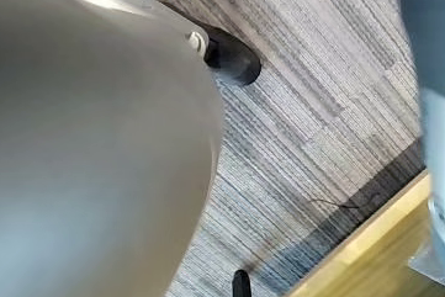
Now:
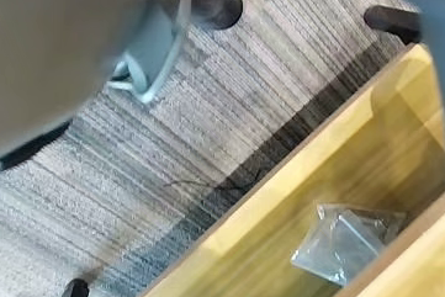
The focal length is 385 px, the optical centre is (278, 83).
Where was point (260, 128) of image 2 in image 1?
[375, 162]
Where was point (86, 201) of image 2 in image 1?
[254, 211]
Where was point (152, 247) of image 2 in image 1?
[292, 248]
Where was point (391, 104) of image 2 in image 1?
out of view
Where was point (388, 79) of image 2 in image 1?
out of view
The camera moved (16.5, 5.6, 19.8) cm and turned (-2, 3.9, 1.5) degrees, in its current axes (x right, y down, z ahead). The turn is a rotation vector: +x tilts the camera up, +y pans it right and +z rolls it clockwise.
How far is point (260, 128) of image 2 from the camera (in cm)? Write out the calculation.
Same point in image 1: (375, 162)
Lens distortion: small
Corrected for the turn = (375, 162) rotated by (2, -3.9, -1.5) degrees = (349, 145)
Parallax in x = 349 - 260 = 89 px
Pixels from centre = 349 - 278 = 71 px
Depth = (focal length * move right - pixels from centre * move ahead) / parallax = (385 * 16.5 - 71 * 19.8) / 89 = (6352.5 - 1405.8) / 89 = 4946.7 / 89 = 55.6 cm
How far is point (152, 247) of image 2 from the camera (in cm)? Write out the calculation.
Same point in image 1: (292, 248)
Lens distortion: small
Corrected for the turn = (292, 248) rotated by (2, -3.9, -1.5) degrees = (270, 232)
Parallax in x = 270 - 152 = 118 px
Pixels from centre = 270 - 278 = -8 px
Depth = (focal length * move right - pixels from centre * move ahead) / parallax = (385 * 16.5 - (-8) * 19.8) / 118 = (6352.5 - (-158.4)) / 118 = 6510.9 / 118 = 55.2 cm
